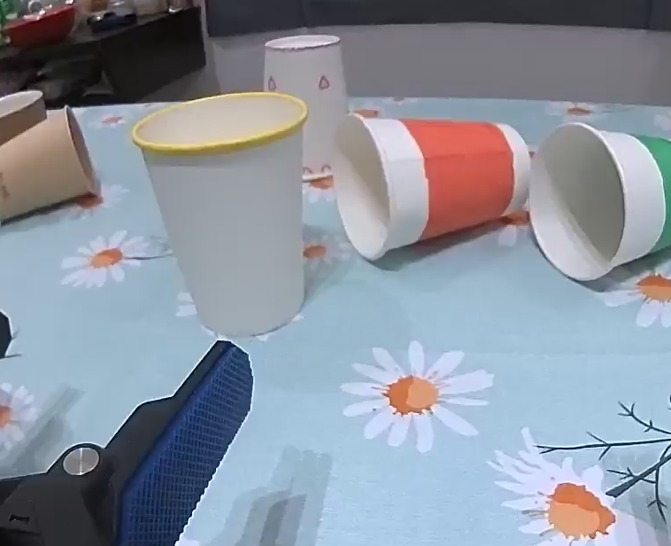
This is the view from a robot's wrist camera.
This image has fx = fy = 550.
the depth at point (x=666, y=96), in inches? Roughly is fine.
34 in
Would point (x=644, y=365) be more than 10 in from the camera in this shot? Return a boolean.
False
If you stretched a string from point (x=443, y=269) straight to point (x=630, y=90), how long would it be, in inches? Roughly is fine.
34 in
I'm wondering how far point (x=284, y=418) is from point (x=666, y=96). (in inches) Roughly is fine.
39 in
how far away is point (x=580, y=58) from the camera in this shot
(in inches) Roughly is fine.
35 in
